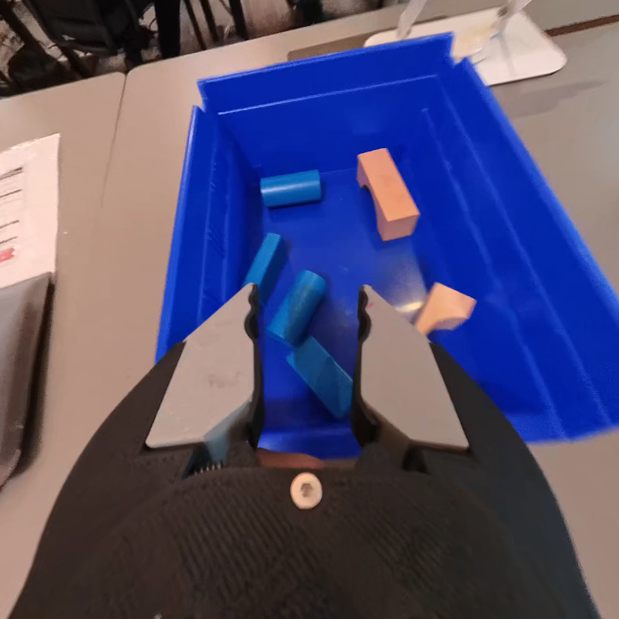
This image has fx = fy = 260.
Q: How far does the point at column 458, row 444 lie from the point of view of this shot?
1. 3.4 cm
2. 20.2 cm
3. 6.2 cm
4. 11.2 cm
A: 3.
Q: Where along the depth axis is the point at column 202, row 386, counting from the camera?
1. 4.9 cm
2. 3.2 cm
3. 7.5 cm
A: 3.
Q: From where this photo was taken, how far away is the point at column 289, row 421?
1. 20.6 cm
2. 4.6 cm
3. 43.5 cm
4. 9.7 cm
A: 1.
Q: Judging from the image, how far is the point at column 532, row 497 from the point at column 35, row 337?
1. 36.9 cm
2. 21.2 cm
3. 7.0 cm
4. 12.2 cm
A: 1.
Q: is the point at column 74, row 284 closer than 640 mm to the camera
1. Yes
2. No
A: 1.
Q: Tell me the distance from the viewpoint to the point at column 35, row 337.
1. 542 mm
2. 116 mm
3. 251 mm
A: 3.
